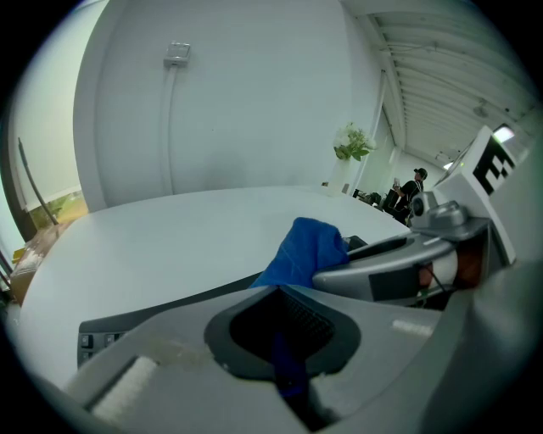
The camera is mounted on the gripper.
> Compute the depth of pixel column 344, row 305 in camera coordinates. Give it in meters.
0.063
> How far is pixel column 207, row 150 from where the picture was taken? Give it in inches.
17.2
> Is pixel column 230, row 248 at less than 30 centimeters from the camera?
yes
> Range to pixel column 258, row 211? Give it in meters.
0.321
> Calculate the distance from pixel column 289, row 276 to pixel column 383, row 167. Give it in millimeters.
3956
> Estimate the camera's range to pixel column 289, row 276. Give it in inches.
4.4
